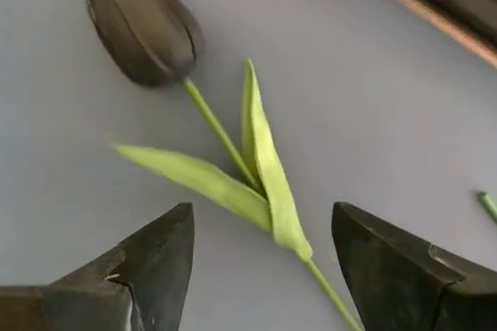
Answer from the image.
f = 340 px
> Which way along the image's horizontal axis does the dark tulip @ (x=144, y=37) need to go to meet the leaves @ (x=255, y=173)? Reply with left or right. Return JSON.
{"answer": "right"}
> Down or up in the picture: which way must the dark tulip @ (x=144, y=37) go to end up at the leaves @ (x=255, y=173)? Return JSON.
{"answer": "down"}
